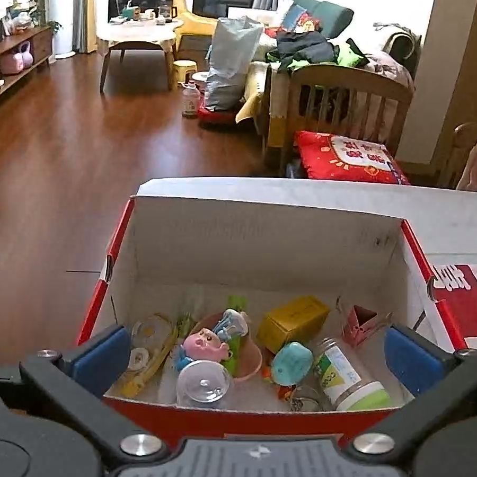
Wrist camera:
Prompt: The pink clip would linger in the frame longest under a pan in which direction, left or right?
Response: right

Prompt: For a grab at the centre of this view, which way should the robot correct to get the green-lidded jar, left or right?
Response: right

